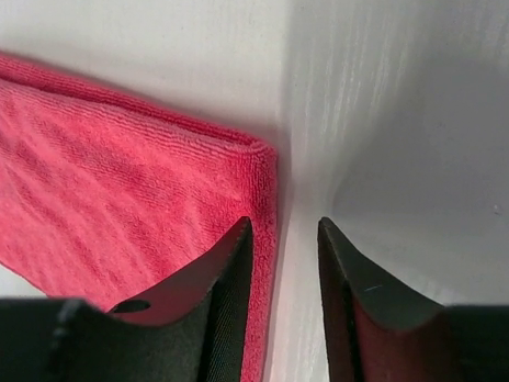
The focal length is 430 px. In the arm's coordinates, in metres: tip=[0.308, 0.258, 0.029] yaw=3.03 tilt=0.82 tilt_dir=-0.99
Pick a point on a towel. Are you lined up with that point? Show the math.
Towel: at (76, 172)
Spot straight below the gripper: (308, 207)
Error right in the image ≈ -0.131 m
Error up in the image ≈ -0.005 m (measured parallel to the ground, though from here the point appears above the landing spot)
Image right, in the arm's axes = (cos(yaw), sin(yaw)) = (cos(3.03), sin(3.03)) = (-0.994, 0.111)
Image up, in the arm's axes = (-sin(yaw), cos(yaw)) = (-0.111, -0.994)
Move = error right * image right + error up * image up = -0.131 * (-0.994, 0.111) + (-0.005) * (-0.111, -0.994) = (0.131, -0.010) m
Target = tip + move = (0.308, 0.258) + (0.131, -0.010) = (0.439, 0.248) m
Length of the move = sqrt(0.131^2 + (-0.010)^2) = 0.131 m
Lined up (within 0.02 m)? 0.131 >= 0.02, so no
